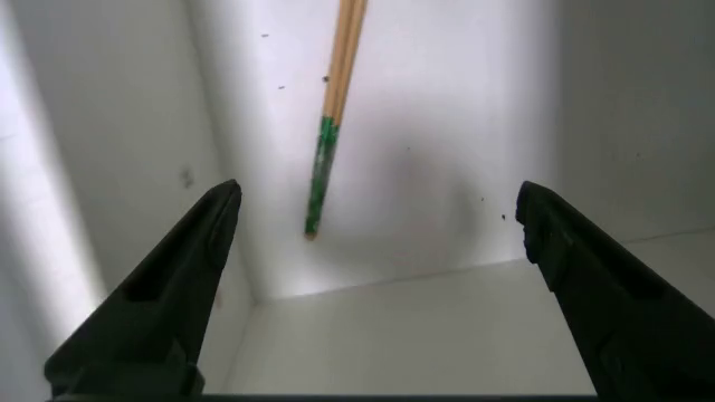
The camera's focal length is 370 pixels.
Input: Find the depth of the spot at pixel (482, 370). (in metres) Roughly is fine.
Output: 0.18
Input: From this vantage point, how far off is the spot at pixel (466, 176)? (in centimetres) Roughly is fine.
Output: 22
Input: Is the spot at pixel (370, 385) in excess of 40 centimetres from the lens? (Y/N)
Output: N
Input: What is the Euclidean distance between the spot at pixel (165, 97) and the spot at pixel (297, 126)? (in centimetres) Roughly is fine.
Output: 7
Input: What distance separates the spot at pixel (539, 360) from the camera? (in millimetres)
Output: 174
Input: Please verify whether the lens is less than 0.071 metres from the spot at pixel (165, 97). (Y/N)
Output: N
